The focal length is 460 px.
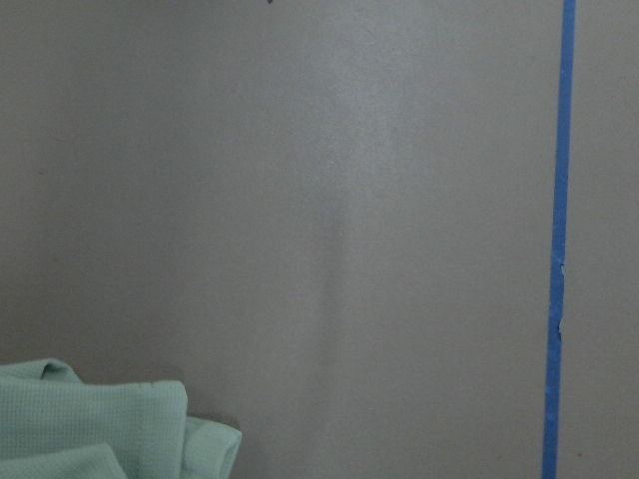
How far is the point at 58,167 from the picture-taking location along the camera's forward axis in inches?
10.23

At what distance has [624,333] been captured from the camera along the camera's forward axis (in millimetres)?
310

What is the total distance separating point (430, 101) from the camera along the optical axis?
0.31m

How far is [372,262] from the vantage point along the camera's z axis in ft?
0.94

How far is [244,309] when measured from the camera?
0.873ft

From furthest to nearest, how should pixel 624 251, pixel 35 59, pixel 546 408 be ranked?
pixel 624 251, pixel 546 408, pixel 35 59

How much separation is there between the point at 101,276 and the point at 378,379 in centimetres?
16.9

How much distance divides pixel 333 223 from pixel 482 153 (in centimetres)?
11.5

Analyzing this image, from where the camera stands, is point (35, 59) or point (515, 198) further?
point (515, 198)

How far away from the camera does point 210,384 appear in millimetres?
257

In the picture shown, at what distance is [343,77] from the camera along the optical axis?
0.30 metres

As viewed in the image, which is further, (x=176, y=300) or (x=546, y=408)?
(x=546, y=408)

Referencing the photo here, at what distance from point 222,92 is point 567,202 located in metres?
0.24

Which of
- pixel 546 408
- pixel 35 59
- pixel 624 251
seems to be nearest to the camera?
pixel 35 59

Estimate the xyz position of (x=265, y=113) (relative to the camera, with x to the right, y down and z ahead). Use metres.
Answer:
(-0.035, -0.078, 0.288)

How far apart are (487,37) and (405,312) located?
20.4 centimetres

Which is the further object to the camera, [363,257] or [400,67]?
[400,67]

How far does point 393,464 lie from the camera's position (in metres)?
0.27

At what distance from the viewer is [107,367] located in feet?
0.81

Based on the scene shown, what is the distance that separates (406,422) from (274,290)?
0.11 m

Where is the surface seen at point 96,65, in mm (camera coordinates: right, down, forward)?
(-133, -102, 273)

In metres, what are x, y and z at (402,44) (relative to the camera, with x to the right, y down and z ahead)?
(0.056, -0.131, 0.313)

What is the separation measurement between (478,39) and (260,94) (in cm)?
16.1
